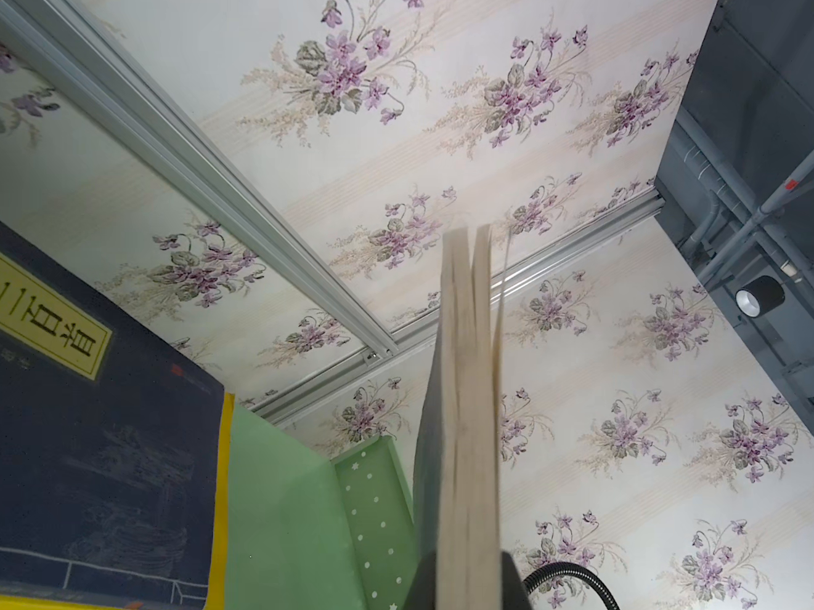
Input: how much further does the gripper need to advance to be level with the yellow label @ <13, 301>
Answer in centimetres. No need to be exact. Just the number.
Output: 10
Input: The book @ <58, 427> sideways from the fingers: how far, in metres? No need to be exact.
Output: left by 0.18
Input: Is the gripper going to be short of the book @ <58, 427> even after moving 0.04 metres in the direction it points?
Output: yes
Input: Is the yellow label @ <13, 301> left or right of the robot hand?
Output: left
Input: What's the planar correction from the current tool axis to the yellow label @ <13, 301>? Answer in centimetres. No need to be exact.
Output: left by 19 and up by 2
